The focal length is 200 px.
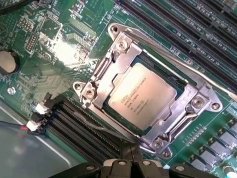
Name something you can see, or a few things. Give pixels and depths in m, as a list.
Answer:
- cpu [141,99]: 0.152 m
- socket [155,96]: 0.149 m

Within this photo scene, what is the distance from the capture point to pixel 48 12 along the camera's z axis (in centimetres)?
16.1

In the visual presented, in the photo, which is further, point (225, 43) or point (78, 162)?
point (78, 162)

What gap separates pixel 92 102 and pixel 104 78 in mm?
25

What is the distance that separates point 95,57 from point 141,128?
2.70 inches

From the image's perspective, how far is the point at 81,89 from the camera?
170 millimetres

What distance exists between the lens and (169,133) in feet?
0.509

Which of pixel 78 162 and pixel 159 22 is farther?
pixel 78 162

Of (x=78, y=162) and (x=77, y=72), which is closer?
(x=77, y=72)

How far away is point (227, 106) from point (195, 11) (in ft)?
0.237

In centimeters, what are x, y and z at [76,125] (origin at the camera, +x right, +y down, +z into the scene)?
(-3.9, 3.3, 17.8)

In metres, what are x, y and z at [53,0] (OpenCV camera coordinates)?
(-0.052, -0.071, 0.158)

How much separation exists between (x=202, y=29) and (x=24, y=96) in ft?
0.539

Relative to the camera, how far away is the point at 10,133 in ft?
0.564

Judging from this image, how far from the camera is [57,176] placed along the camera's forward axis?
93 mm

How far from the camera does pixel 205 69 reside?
5.58 inches

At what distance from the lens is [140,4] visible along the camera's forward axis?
14.1 cm

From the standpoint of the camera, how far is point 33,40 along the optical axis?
0.170m
